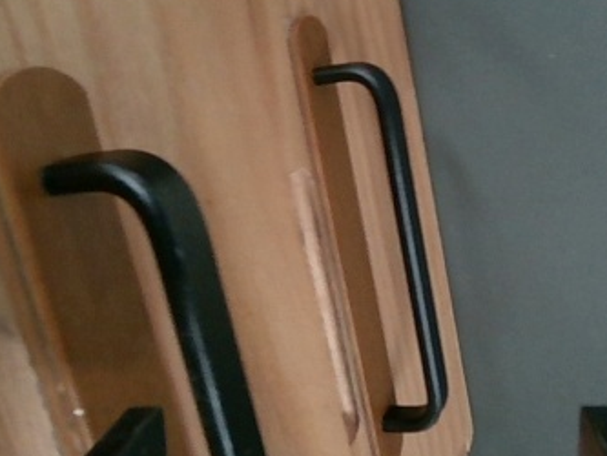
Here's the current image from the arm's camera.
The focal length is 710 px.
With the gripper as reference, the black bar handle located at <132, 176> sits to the left.
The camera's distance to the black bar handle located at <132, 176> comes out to 5.9 inches.
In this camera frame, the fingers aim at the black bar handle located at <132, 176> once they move up.
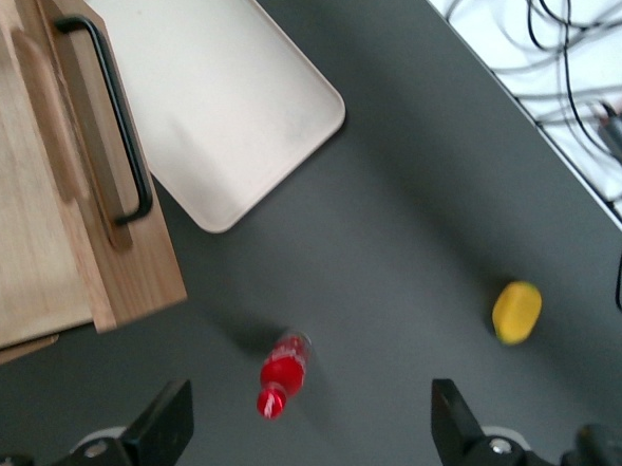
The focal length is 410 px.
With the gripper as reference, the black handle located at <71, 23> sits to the left.
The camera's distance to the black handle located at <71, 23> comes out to 11.9 inches.
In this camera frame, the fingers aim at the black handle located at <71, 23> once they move up.
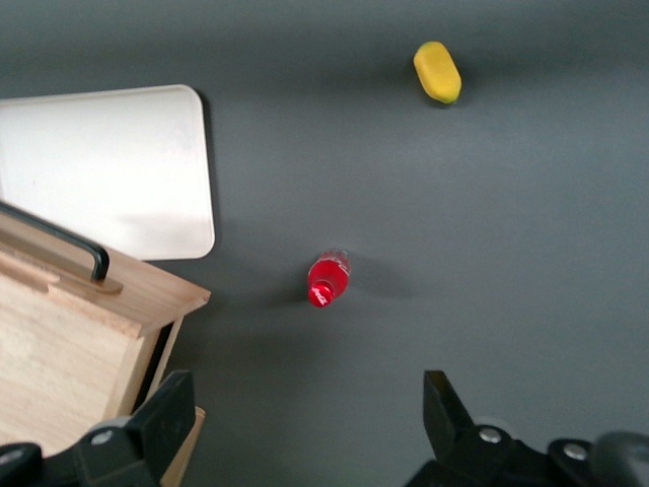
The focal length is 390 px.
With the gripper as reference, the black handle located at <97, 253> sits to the left.
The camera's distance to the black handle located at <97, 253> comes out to 14.6 inches.
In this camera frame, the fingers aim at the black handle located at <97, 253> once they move up.
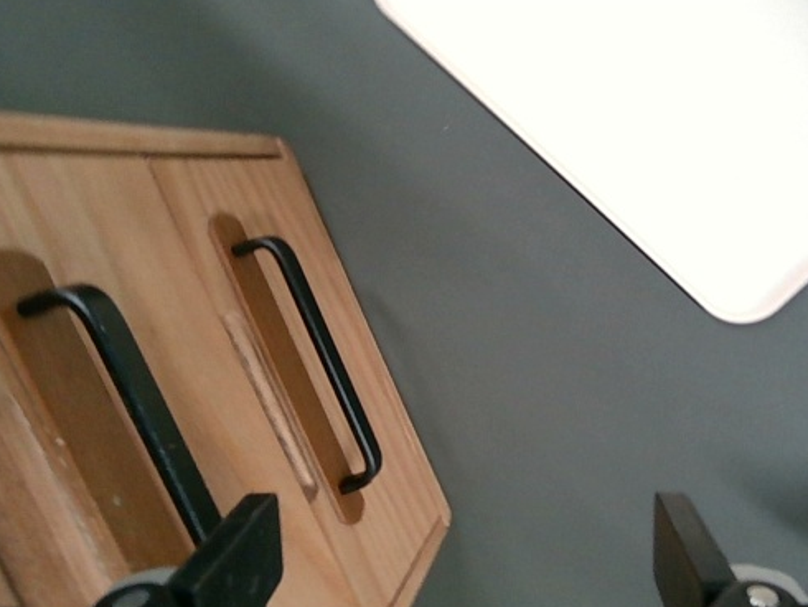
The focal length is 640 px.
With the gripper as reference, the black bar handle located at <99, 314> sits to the left.
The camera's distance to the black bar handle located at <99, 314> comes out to 9.4 inches.
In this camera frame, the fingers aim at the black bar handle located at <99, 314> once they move up.
